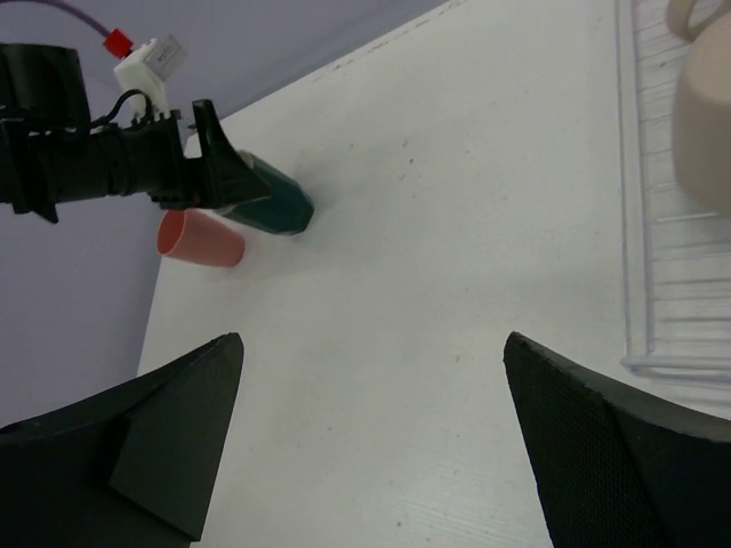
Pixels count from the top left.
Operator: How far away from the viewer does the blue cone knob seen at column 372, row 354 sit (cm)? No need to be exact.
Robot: no blue cone knob in view
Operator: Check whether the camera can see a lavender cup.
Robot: no
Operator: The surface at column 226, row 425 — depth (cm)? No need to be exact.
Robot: roughly 13 centimeters
